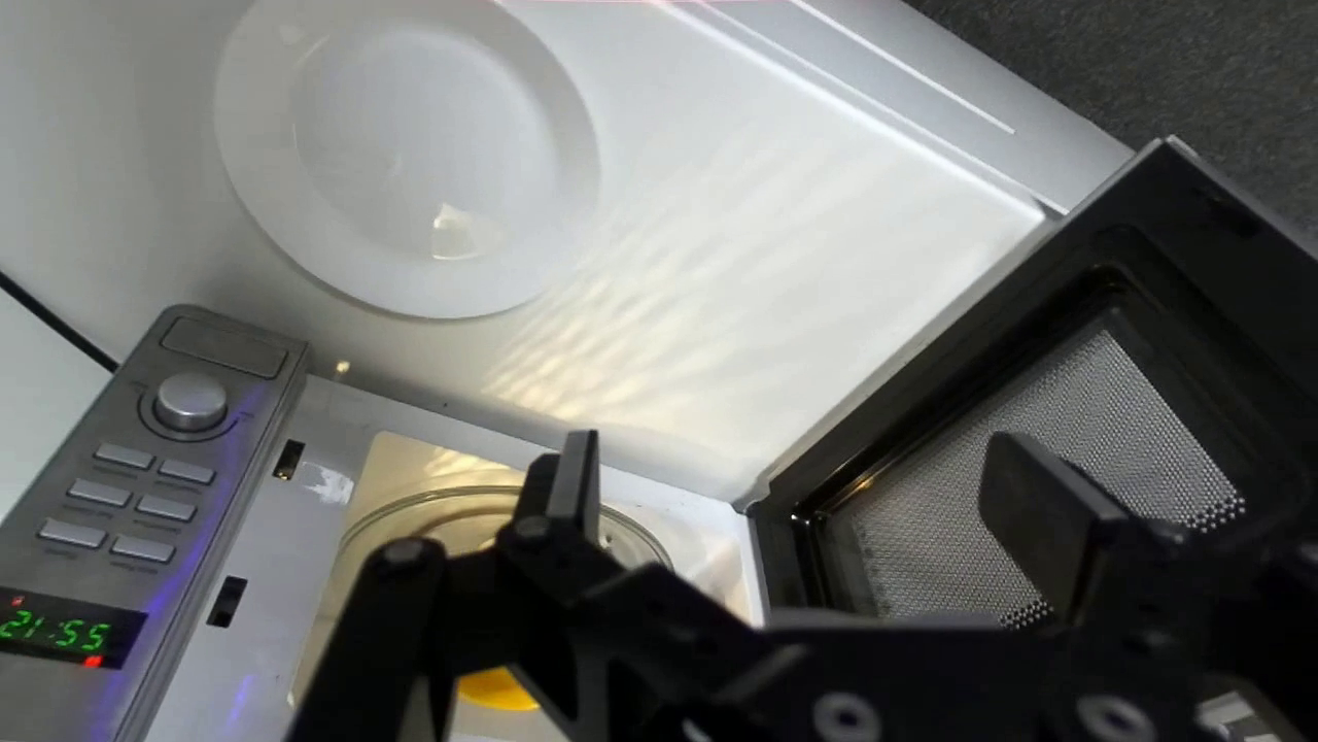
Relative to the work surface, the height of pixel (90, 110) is 0.0 inches.
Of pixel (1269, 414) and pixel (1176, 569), pixel (1176, 569) is higher.
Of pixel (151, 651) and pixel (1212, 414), pixel (1212, 414) is lower.
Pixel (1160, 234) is 2.6 inches above the work surface.
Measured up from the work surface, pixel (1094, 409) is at 4.3 inches.
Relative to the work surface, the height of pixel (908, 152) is 0.0 inches.
